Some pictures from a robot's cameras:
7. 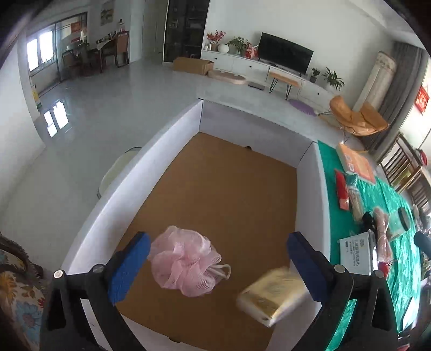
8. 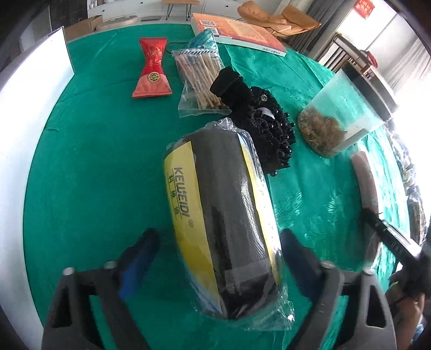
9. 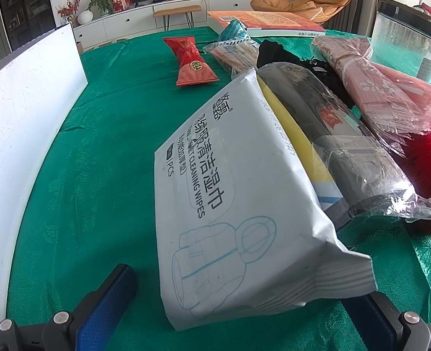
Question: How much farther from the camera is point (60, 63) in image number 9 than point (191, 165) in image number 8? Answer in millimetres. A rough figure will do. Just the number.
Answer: 119

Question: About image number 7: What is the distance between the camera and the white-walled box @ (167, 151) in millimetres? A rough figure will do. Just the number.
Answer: 306

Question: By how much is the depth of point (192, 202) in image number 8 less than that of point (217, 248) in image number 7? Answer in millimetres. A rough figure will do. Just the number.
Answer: 173

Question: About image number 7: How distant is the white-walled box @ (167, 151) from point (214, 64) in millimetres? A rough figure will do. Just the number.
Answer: 2802

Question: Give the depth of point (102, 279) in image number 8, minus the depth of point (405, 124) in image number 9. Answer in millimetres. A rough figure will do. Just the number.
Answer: -32

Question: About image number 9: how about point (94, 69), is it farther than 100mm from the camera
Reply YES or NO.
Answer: YES

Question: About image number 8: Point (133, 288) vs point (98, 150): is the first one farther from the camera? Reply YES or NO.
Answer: NO

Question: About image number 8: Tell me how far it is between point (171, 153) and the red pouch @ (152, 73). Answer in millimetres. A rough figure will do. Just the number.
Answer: 121

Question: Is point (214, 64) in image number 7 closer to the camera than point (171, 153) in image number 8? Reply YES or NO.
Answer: NO

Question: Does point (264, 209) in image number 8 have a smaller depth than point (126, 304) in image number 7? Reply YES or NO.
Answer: YES

